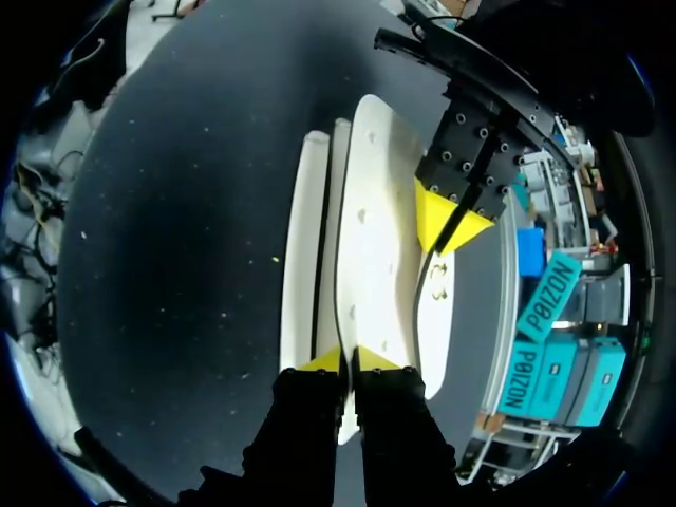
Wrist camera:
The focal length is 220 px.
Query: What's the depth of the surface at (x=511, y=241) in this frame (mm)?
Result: 728
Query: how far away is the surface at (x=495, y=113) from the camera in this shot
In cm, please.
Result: 7.8
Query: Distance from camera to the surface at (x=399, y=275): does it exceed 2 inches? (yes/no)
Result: Yes.
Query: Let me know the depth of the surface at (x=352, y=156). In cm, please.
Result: 10.3
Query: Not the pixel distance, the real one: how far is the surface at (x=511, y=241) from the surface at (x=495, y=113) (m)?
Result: 0.869
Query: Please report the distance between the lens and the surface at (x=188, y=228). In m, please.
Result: 0.099
